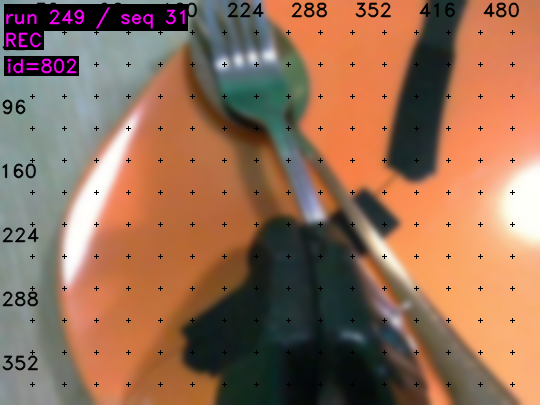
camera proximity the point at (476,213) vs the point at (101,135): The point at (476,213)
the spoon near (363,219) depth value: 11.7 centimetres
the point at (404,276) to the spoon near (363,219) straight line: 2.2 centimetres
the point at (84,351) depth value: 10.6 centimetres
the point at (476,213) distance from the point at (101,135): 14.7 centimetres
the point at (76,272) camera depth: 11.2 centimetres
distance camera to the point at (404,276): 11.0 centimetres
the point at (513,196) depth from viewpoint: 12.1 centimetres
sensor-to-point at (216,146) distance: 12.6 centimetres
